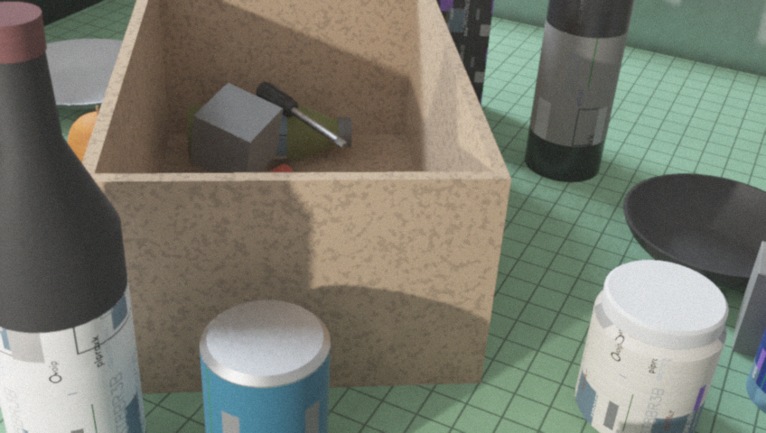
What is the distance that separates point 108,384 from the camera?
0.497 meters

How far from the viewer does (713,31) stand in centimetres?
115.6

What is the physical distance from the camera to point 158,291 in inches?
23.28

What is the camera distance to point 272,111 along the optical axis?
814 millimetres

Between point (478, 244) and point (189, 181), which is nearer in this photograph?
point (189, 181)

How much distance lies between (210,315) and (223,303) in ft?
0.042

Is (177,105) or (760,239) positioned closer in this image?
(760,239)

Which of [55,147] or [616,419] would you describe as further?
[616,419]

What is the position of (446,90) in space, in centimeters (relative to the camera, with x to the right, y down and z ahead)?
(5.0, -10.0, 73.4)

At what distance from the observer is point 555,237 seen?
2.711 ft

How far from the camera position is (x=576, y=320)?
0.729 meters

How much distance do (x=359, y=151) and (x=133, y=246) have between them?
39.5 centimetres

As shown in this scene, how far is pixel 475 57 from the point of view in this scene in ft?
3.100

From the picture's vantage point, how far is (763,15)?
112.1cm

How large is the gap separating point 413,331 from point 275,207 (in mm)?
137

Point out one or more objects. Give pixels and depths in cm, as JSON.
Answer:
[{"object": "cube", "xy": [235, 133], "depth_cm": 78.6}, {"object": "screwdriver", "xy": [294, 111], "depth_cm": 86.4}]

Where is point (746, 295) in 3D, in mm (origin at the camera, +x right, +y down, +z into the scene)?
(279, 61, 712)
